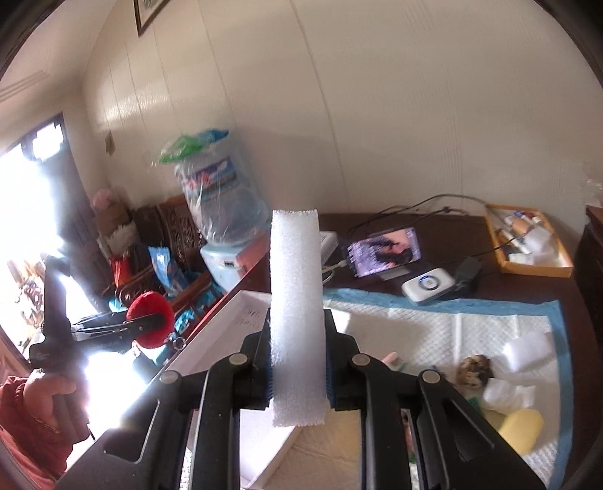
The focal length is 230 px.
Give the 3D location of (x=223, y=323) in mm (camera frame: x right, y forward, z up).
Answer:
(-155, 446, -141)

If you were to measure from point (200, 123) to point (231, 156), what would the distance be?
0.343 meters

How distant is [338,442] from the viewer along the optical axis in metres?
0.219

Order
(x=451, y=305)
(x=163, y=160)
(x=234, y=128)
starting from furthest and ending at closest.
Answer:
(x=234, y=128) > (x=163, y=160) > (x=451, y=305)

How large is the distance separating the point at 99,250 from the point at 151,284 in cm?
145.3

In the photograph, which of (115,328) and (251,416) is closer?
(115,328)

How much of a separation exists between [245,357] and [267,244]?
86.2cm

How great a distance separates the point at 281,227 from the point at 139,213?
2108 millimetres

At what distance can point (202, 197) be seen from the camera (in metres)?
0.748

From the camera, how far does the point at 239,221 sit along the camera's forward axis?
0.826m

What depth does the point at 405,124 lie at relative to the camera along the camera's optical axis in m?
0.534

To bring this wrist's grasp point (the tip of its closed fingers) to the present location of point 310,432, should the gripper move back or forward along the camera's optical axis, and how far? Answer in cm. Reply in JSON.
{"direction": "forward", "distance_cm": 11.2}

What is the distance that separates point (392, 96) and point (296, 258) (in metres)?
0.655

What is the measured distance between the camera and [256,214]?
2.841 ft

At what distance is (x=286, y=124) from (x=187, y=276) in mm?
1084

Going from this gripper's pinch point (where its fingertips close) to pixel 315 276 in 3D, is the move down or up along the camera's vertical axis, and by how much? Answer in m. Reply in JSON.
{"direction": "up", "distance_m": 0.028}

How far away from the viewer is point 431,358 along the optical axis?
277 mm

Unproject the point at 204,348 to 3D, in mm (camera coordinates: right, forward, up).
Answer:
(-185, 403, -182)

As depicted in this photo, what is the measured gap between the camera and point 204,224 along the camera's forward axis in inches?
32.11

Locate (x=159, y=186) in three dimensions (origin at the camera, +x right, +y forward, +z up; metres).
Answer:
(-0.956, 1.340, 0.473)

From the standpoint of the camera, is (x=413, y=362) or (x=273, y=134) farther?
(x=273, y=134)

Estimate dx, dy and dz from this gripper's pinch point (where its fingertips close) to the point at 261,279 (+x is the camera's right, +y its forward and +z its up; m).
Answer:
(-0.096, 0.445, -0.024)

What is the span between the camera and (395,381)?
6.2cm

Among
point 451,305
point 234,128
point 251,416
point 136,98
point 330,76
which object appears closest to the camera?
point 251,416

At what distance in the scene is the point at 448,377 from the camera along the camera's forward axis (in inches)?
9.50

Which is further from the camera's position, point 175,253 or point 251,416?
point 175,253

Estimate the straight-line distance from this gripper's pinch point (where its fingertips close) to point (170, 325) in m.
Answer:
0.195
